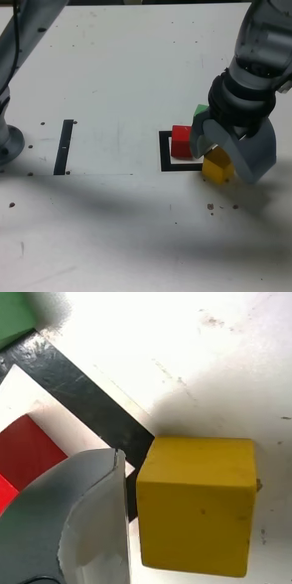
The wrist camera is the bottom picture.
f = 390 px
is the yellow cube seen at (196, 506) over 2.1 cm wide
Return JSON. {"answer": true}
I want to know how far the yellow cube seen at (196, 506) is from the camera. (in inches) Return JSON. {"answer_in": 5.2}
